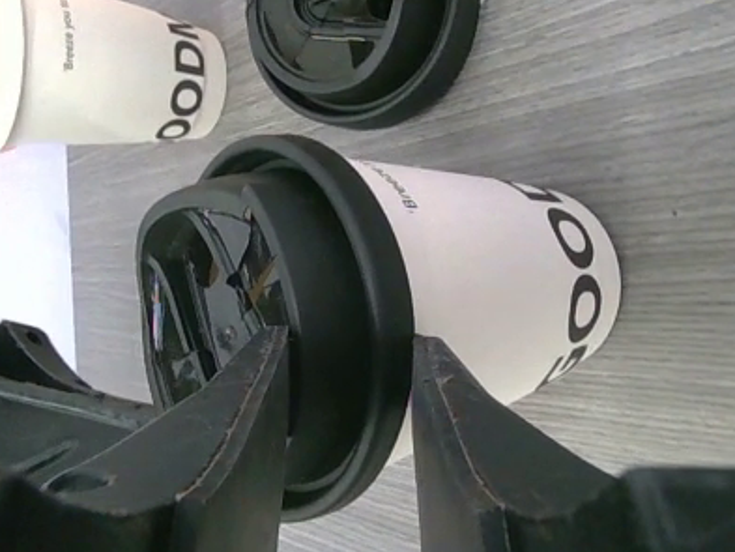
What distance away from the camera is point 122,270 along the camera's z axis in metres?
0.50

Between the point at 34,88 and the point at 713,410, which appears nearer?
the point at 713,410

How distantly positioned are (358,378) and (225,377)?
35 mm

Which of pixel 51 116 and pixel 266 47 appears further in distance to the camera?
pixel 51 116

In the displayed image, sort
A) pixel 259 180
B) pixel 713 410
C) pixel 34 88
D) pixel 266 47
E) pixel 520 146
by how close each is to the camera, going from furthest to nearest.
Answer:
1. pixel 34 88
2. pixel 266 47
3. pixel 520 146
4. pixel 713 410
5. pixel 259 180

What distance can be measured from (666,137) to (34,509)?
20.9 centimetres

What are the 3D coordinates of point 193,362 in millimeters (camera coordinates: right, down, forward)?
(-42, 20, 175)

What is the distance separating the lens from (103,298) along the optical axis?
52.8cm

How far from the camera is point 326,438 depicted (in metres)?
0.15

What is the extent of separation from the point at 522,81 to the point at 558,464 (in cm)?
19.1

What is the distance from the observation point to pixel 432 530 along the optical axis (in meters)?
0.11

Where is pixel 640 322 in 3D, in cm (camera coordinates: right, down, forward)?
(8.2, 1.4, 22.1)

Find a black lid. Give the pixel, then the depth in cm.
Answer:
(333, 227), 14.5 cm

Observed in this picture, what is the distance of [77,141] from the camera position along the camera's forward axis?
1.174ft

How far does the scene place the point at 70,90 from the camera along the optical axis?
0.33 meters

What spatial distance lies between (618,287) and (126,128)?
0.25 metres

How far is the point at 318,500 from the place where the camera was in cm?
15.4

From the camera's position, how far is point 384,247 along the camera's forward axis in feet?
0.47
